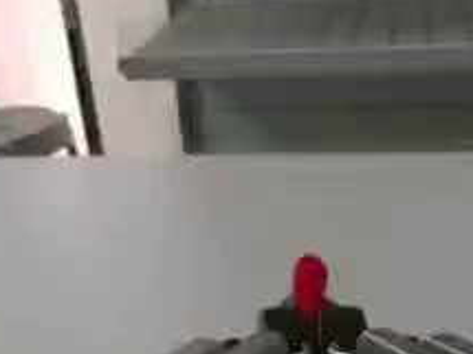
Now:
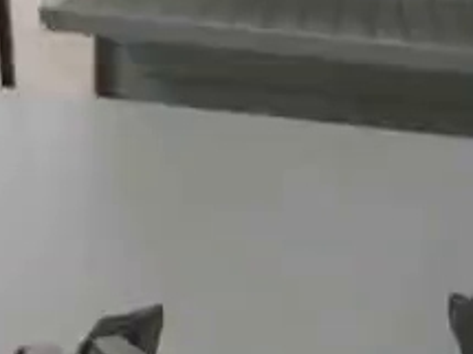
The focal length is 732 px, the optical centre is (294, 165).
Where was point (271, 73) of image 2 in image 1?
[362, 92]
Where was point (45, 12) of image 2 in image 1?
[123, 62]
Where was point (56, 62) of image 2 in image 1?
[138, 110]
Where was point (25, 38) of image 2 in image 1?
[105, 89]
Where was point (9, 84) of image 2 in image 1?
[95, 144]
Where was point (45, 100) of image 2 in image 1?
[127, 164]
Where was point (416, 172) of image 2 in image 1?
out of view
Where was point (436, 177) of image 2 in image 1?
out of view
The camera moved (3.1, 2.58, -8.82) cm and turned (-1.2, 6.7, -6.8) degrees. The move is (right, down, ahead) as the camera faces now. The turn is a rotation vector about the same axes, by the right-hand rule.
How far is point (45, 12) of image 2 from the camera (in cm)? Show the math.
Match in image 1: (123, 62)
Lens distortion: small
With the camera's turn undone = (123, 62) rotated by (1.2, -6.7, 6.8) degrees = (44, 17)
Disparity in y = 17 − 12 = 5 px, too small to triangulate
Depth by eye ≈ 118.2 cm
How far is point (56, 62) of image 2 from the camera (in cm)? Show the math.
Match in image 1: (138, 110)
Lens distortion: small
With the camera's turn undone = (138, 110) rotated by (1.2, -6.7, 6.8) degrees = (54, 69)
Disparity in y = 69 − 62 = 7 px, too small to triangulate
Depth by eye ≈ 180.5 cm
